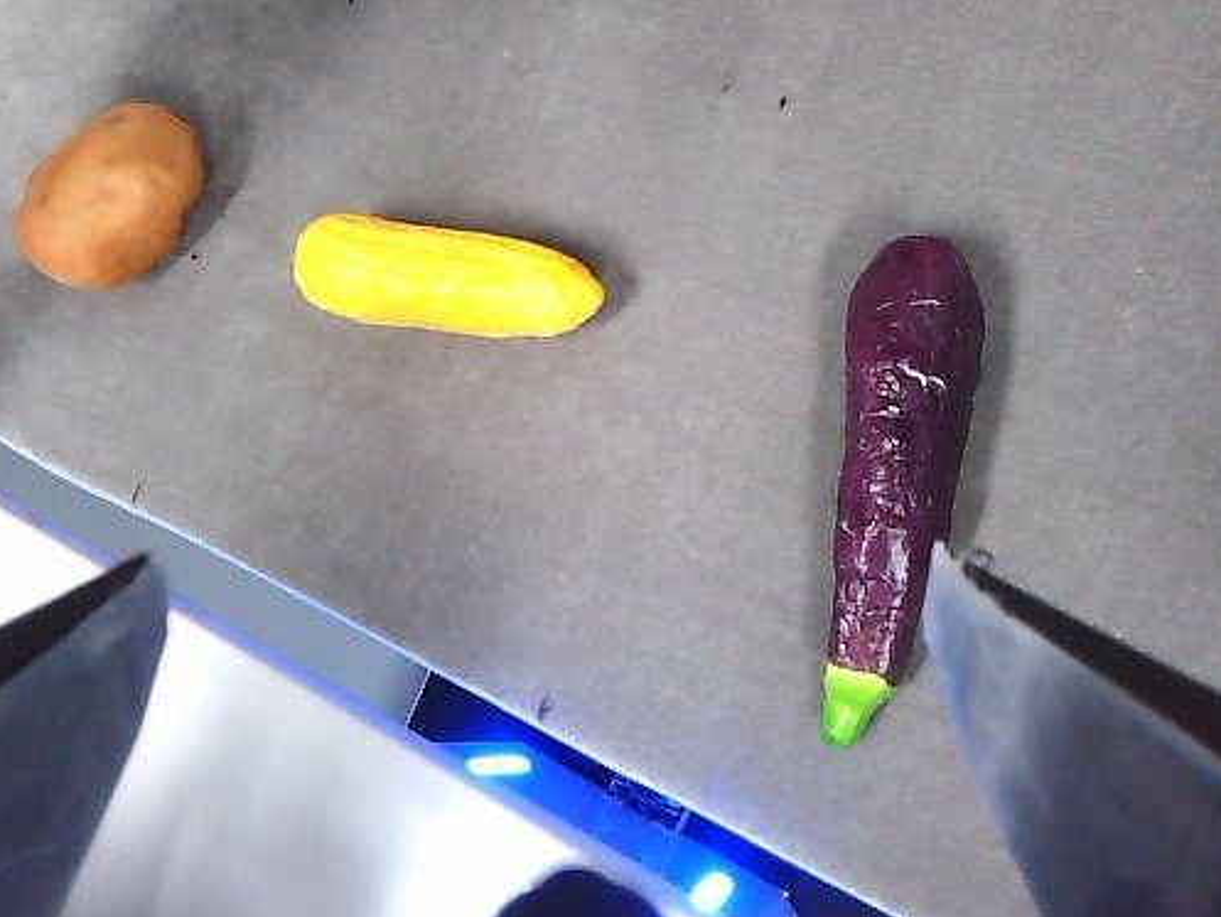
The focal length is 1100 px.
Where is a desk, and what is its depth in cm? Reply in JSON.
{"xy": [617, 30], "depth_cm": 46.1}
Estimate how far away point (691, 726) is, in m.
0.090
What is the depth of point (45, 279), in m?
0.554
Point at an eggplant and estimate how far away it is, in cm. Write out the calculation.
Location: (902, 446)
Edges: (891, 700), (920, 236)
Span in the image = √((920 − 891)² + (700 − 236)²) = 465 px
Physical span ≈ 15.2 cm
Distance from the camera = focal length × physical span ÷ span in the image = 1100 × 15.2 ÷ 465 = 36.0 cm
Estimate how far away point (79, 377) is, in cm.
53.3
